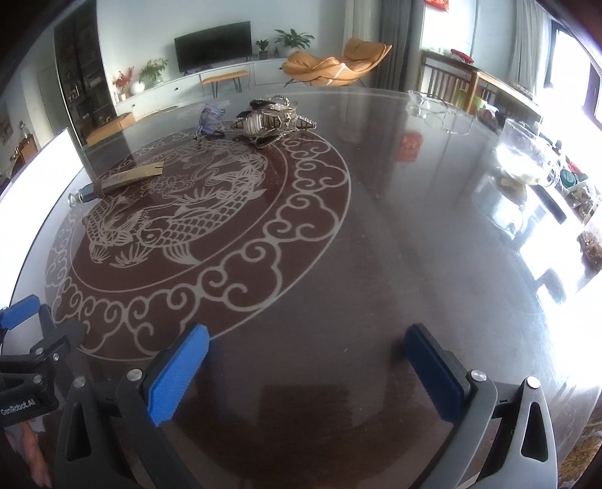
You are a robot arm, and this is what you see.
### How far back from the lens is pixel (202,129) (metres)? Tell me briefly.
Close to 0.276 m.

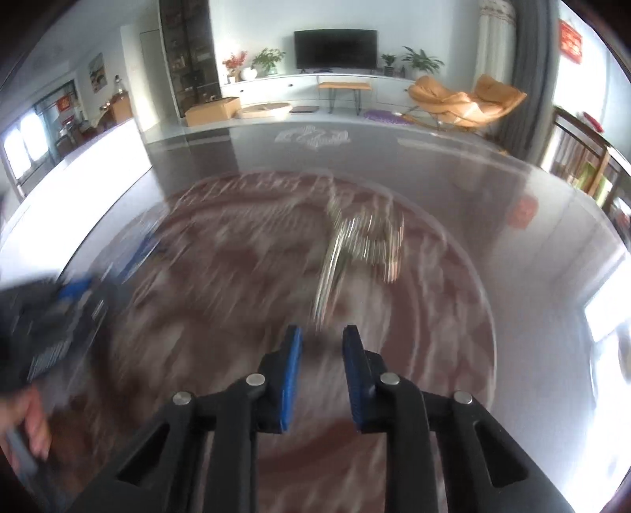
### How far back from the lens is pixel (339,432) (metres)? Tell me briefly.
Close to 0.095 m.

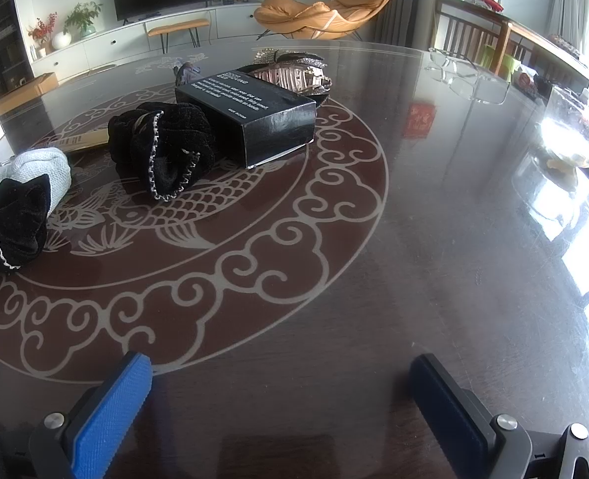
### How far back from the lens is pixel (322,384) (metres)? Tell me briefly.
Close to 0.102 m.

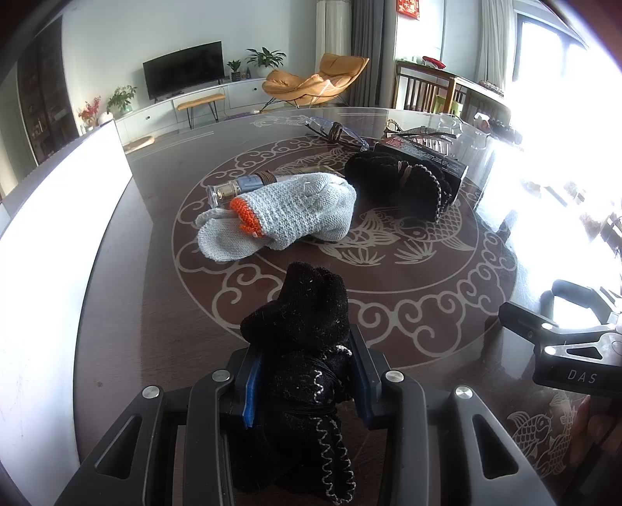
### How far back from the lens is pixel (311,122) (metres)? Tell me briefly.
Close to 0.361 m.

